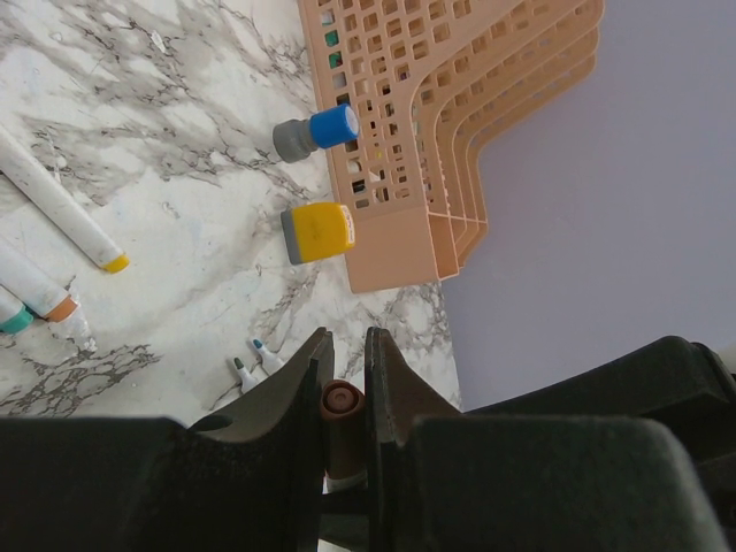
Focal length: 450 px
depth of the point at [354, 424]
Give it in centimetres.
11.3 centimetres
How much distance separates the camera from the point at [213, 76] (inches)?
12.0 inches
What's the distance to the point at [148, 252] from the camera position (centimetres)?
23.7 centimetres
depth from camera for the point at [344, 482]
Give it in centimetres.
12.7 centimetres
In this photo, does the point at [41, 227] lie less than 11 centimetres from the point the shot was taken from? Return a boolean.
false
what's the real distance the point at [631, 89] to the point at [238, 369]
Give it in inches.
25.6 inches
